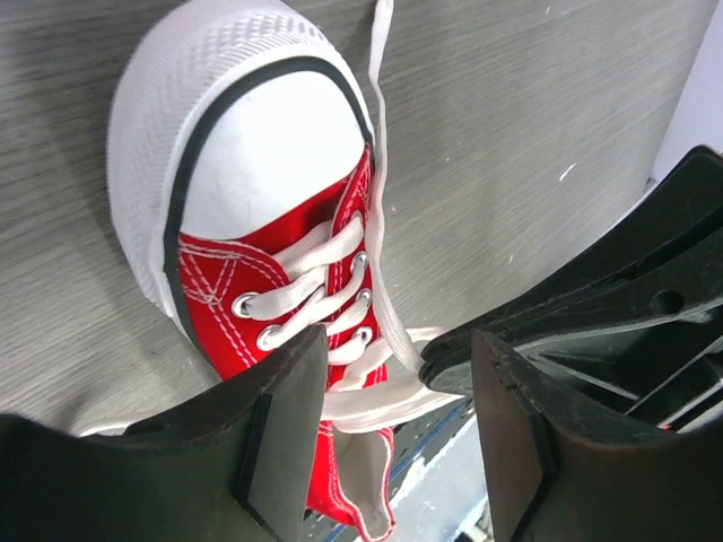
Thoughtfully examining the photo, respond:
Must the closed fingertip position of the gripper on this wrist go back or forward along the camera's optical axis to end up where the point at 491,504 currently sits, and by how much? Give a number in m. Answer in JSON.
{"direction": "back", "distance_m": 0.039}

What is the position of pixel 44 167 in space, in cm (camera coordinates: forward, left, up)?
(13.6, 8.3, 2.7)

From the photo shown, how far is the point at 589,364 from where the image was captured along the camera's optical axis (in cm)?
16.0

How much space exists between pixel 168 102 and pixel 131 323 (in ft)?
0.307

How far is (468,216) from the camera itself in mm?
315

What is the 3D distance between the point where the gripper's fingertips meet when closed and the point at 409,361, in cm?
1.6

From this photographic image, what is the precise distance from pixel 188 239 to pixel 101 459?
0.090 metres

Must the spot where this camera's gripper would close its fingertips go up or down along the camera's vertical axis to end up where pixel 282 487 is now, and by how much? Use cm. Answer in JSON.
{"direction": "down", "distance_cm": 2.3}

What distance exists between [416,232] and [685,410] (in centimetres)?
16.2

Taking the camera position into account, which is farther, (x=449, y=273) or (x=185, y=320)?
(x=449, y=273)

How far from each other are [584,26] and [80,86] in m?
0.298

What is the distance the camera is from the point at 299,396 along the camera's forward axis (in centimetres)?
11.0

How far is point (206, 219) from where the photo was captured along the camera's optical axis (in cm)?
12.8

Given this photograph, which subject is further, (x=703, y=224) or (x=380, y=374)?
(x=380, y=374)

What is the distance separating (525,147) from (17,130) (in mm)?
284

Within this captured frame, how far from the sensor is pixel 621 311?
0.146 meters

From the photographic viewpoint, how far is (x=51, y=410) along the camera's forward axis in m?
0.173

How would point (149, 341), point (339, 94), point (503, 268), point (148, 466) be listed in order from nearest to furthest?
point (148, 466) → point (339, 94) → point (149, 341) → point (503, 268)

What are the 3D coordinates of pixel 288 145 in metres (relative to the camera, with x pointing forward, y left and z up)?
(0.131, 0.019, 0.033)

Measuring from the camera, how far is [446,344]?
0.518ft

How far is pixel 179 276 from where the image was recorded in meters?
0.139

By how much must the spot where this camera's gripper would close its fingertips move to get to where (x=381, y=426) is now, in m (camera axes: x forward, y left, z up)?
(0.028, 0.003, -0.038)

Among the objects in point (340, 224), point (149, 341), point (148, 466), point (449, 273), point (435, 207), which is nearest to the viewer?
point (148, 466)

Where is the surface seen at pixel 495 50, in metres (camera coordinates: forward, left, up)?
(0.250, -0.071, 0.116)

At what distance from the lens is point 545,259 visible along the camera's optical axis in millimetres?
467

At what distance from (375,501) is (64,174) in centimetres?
20.4
